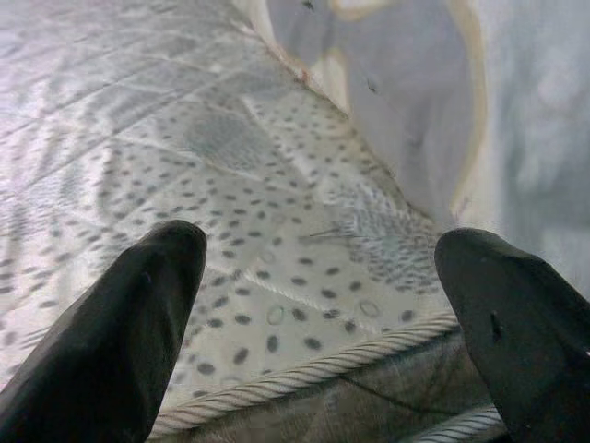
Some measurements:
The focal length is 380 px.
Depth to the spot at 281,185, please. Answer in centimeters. 29.3
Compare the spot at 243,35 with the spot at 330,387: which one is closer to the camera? spot at 330,387
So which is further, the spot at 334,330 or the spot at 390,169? spot at 390,169
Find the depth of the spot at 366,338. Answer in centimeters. 18.8
